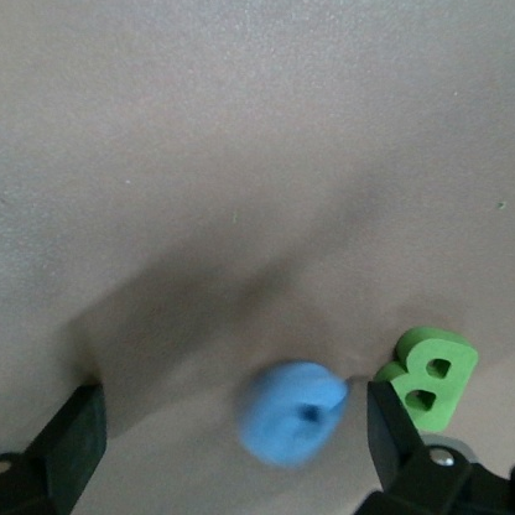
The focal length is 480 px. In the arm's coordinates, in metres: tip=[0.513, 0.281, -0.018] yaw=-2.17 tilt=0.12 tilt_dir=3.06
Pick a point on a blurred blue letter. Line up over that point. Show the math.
Blurred blue letter: pixel (294, 412)
Going straight down, the gripper lands at: (236, 394)
Gap right in the picture ≈ 0.017 m
Gap up in the picture ≈ 0.005 m (measured parallel to the ground, though from here the point appears below the landing spot)
Picture right, in the arm's axes = (cos(yaw), sin(yaw)) = (cos(-2.17), sin(-2.17)) = (-0.564, -0.826)
Picture up, in the arm's axes = (-sin(yaw), cos(yaw)) = (0.826, -0.564)
Move = gap right · picture right + gap up · picture up = 0.017 · (-0.564, -0.826) + 0.005 · (0.826, -0.564) = (-0.005, -0.017) m
Goal = tip + move = (0.513, 0.281) + (-0.005, -0.017) = (0.508, 0.264) m
Length of the move = √((-0.005)² + (-0.017)²) = 0.018 m
Lined up before the move (within 0.02 m)? 0.018 < 0.02, so yes
